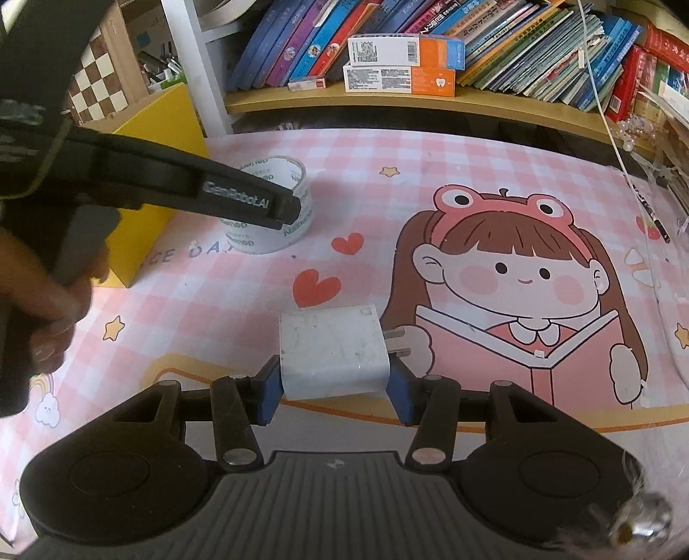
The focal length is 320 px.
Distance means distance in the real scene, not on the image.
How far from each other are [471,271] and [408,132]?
9.20 inches

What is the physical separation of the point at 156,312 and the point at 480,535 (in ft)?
0.850

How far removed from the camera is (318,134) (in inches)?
15.19

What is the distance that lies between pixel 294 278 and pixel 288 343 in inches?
4.33

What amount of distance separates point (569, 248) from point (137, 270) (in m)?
0.391

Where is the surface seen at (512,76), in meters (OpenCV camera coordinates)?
(0.250, -0.293, 0.325)

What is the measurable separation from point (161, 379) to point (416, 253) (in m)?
0.206

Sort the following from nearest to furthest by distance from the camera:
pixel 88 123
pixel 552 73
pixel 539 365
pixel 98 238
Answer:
pixel 98 238 → pixel 539 365 → pixel 552 73 → pixel 88 123

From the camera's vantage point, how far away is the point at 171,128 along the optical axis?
288 millimetres

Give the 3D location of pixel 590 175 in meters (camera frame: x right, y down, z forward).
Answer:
(0.314, -0.136, 0.281)

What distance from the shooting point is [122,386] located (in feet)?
0.631

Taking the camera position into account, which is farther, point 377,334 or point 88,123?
point 88,123

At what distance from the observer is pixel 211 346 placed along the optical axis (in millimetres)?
206

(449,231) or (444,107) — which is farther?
(444,107)

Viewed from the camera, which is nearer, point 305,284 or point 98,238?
point 98,238

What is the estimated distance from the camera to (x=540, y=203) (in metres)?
0.256

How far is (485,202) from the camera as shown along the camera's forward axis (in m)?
0.262

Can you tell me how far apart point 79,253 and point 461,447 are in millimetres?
202

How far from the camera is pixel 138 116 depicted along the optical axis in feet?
0.775

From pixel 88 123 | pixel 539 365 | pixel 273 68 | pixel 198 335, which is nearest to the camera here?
pixel 539 365

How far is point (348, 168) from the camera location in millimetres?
320

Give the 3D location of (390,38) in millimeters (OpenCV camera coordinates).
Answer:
(70, -301, 301)

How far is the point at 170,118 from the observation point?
283 mm
